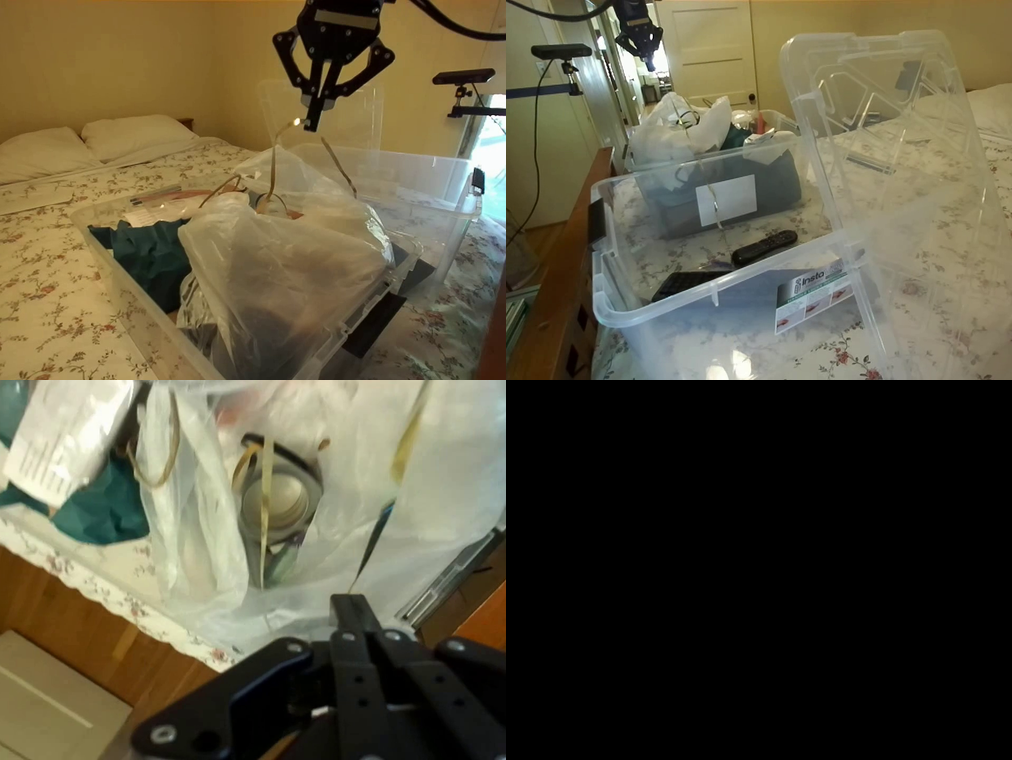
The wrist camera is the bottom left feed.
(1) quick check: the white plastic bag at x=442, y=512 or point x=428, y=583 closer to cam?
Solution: The white plastic bag at x=442, y=512
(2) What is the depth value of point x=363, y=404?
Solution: Approx. 29.4 cm
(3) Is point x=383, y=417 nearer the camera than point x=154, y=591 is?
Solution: Yes
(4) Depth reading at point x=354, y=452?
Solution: Approx. 30.4 cm
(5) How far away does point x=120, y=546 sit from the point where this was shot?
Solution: Approx. 68.1 cm
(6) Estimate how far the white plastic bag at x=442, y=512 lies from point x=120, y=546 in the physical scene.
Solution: Approx. 54.4 cm
